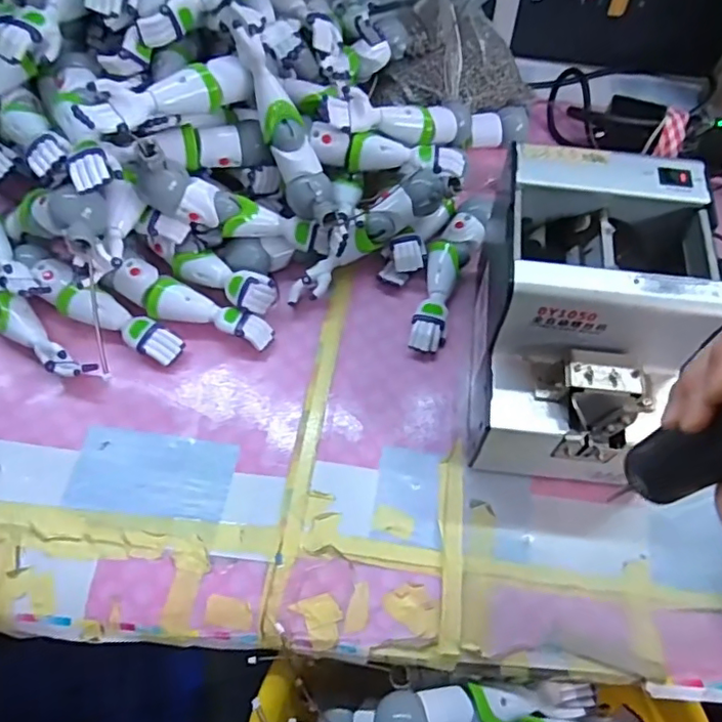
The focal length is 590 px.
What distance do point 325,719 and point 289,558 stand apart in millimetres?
120

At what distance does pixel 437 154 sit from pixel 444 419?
218 millimetres

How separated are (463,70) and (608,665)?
0.503m

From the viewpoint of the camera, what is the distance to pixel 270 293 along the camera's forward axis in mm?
458

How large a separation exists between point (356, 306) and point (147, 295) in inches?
6.26

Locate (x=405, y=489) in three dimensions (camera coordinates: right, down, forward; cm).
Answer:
(3.2, 9.1, 41.6)

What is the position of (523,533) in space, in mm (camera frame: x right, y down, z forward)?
(113, 119, 399)

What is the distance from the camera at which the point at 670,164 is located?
362 millimetres

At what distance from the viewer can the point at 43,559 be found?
1.280ft

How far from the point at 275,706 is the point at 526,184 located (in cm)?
37.0

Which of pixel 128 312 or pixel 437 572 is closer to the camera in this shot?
pixel 437 572

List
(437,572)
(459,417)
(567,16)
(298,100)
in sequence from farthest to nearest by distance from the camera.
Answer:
1. (567,16)
2. (298,100)
3. (459,417)
4. (437,572)

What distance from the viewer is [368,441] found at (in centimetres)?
43.0

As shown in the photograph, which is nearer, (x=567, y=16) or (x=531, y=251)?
(x=531, y=251)

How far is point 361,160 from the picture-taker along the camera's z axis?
0.477 meters

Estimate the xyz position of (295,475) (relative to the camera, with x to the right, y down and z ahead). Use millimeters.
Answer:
(-45, 81, 415)

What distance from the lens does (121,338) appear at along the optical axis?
459 mm

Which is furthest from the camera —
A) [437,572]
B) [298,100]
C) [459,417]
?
[298,100]

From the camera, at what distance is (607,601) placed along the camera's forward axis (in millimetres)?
380

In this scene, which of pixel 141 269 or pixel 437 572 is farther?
pixel 141 269

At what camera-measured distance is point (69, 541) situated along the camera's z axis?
396mm

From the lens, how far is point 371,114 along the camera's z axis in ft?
1.545

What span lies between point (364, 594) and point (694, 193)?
32.9 cm
